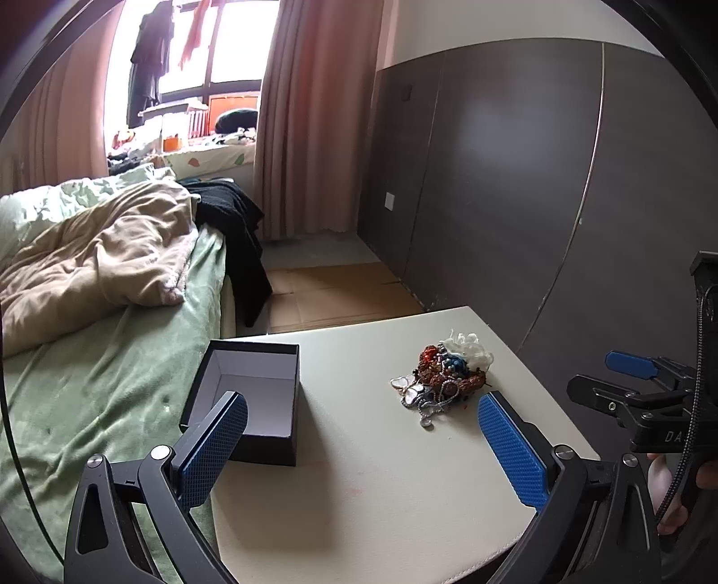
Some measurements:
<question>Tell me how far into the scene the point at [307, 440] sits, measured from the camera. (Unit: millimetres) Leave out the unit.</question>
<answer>256</answer>
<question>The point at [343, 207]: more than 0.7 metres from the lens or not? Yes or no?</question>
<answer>yes</answer>
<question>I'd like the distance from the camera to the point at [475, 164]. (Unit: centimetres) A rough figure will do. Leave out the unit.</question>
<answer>80</answer>
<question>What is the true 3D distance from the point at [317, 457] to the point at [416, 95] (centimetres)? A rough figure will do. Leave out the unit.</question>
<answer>140</answer>
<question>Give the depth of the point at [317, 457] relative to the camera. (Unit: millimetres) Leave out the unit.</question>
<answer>242</answer>
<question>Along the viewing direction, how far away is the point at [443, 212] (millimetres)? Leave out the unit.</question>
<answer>1010</answer>
